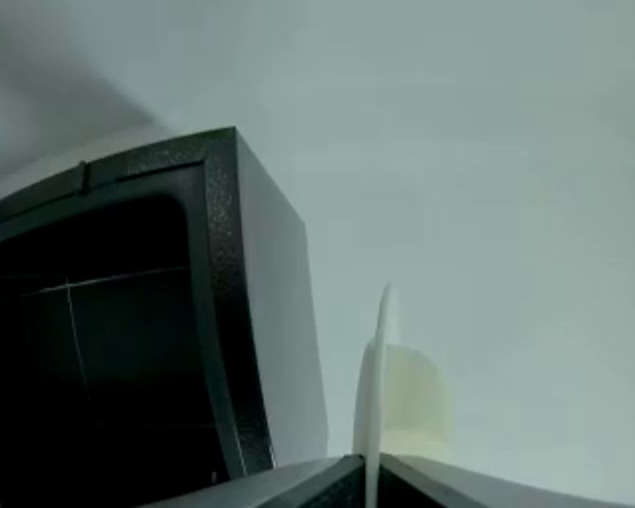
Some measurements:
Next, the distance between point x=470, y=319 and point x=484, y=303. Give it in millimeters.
Approximately 50 millimeters.

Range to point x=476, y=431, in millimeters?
It's 599 millimeters away.

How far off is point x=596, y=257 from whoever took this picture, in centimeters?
60.1 centimeters.

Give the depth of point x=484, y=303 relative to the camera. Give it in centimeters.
The camera is 61.2 centimeters from point x=484, y=303.

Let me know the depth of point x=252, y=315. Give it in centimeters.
It's roughly 16.7 centimeters from the lens.

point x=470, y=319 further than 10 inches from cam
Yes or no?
yes

